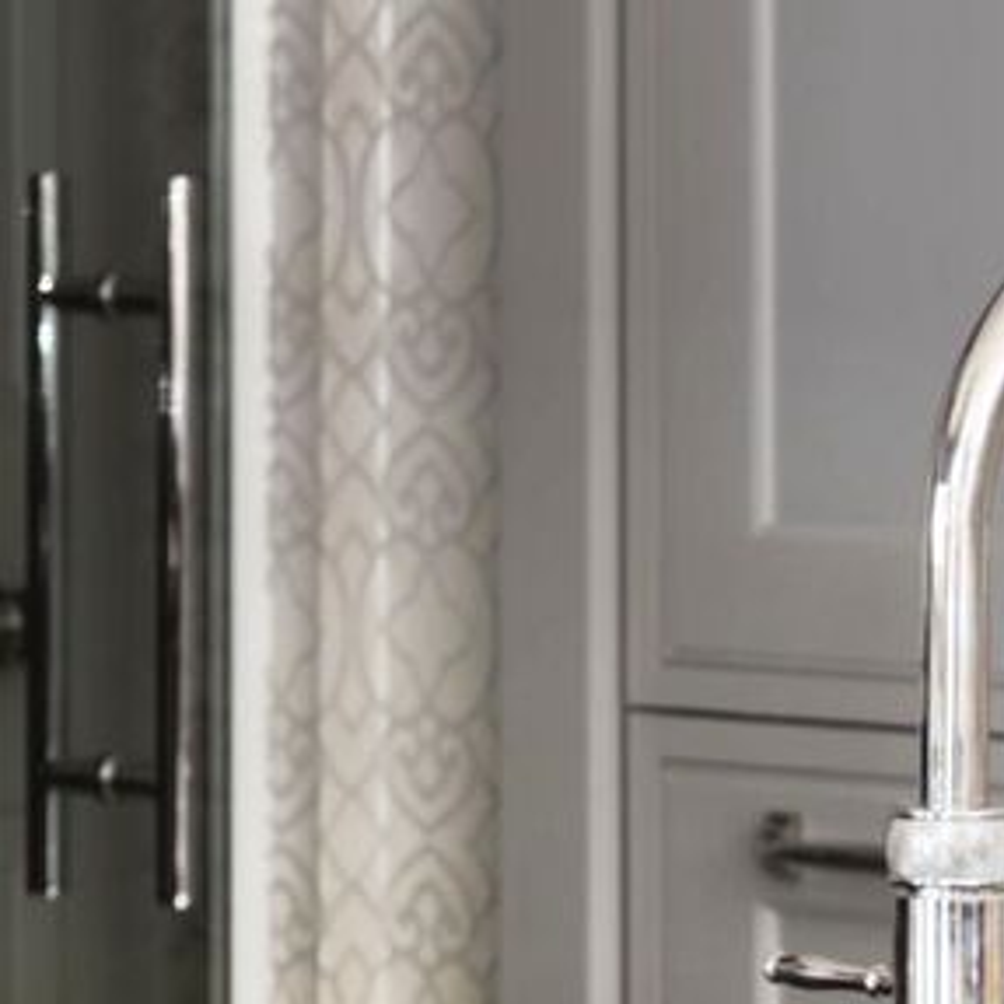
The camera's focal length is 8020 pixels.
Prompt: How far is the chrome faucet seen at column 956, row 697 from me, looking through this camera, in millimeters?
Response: About 2727 millimeters.

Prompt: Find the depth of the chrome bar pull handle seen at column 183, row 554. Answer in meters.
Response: About 4.570 meters.

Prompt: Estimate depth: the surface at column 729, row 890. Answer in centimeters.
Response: About 459.4 centimeters.

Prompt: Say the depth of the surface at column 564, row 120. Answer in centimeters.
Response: About 459.2 centimeters.

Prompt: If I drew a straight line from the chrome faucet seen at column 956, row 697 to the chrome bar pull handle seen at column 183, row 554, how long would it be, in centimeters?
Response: About 192.7 centimeters.

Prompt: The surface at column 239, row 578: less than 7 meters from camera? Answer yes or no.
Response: Yes.

